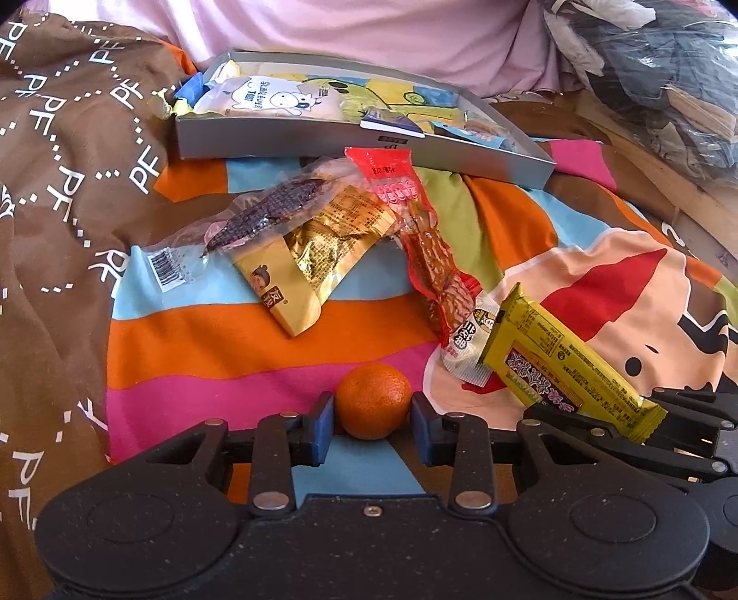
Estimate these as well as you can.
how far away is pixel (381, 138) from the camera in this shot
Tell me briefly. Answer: 24.0 centimetres or so.
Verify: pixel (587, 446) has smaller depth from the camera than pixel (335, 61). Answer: Yes.
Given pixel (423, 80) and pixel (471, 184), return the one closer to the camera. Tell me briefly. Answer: Pixel (471, 184) is in front.
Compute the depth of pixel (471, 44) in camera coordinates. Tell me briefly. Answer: Its depth is about 42.1 centimetres.
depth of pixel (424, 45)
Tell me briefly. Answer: I'd estimate 40.0 centimetres.
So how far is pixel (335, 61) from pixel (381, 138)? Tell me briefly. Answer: Straight line: 25.6 centimetres.
